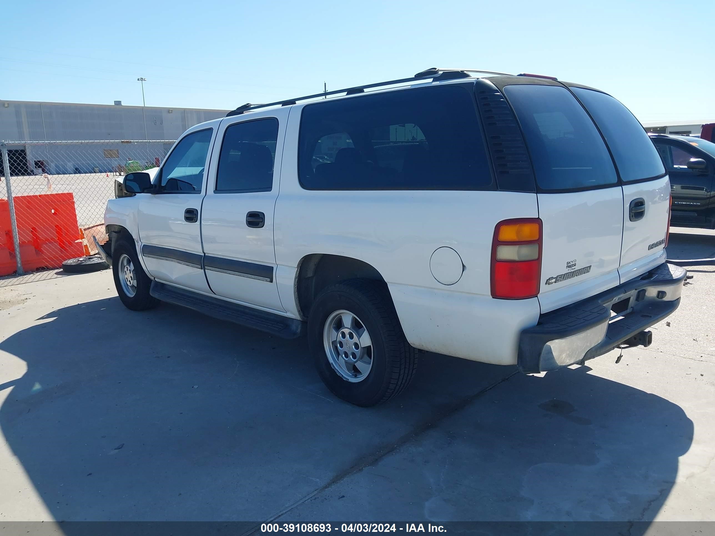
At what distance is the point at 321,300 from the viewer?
13.1 feet

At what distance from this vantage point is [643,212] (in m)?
3.72

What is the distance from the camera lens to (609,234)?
343 centimetres

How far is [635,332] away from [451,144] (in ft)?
5.41

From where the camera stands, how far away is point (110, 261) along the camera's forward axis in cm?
687

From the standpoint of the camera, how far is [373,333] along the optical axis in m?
3.67

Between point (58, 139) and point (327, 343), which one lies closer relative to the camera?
point (327, 343)

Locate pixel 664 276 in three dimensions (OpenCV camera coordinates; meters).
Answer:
(2.14, 0.06, 3.94)

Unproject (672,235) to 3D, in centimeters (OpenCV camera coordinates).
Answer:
(556, -57, 1001)

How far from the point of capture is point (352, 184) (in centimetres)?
376

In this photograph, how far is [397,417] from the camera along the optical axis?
12.5ft

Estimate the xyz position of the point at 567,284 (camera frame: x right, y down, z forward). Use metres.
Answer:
(1.20, 0.10, 3.23)

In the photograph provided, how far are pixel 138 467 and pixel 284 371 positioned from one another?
1.58 m

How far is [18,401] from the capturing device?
4285mm

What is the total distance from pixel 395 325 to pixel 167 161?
330cm

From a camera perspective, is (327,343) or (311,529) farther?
(327,343)

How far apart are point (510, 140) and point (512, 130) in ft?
0.22

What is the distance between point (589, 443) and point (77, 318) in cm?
550

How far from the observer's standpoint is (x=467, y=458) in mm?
3270

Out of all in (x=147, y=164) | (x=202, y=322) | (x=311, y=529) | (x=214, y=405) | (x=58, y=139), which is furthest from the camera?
(x=58, y=139)

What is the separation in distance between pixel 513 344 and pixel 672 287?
1625 millimetres

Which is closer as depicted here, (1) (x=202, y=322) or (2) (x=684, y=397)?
(2) (x=684, y=397)

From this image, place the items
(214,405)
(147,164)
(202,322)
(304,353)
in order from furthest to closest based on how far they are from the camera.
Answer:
(147,164)
(202,322)
(304,353)
(214,405)
